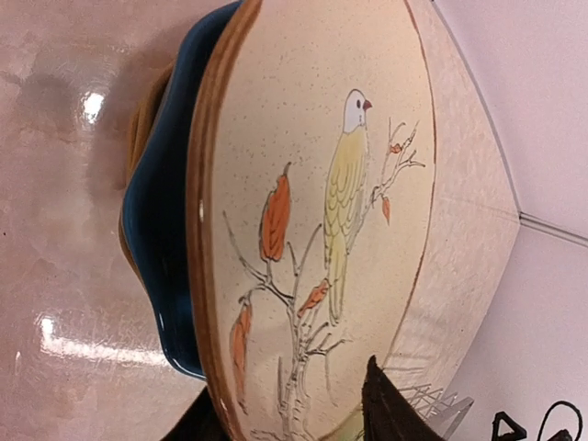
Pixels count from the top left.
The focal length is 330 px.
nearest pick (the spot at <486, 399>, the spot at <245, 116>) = spot at <245, 116>
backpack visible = NO
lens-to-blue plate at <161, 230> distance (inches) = 3.1
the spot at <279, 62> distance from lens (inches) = 2.6
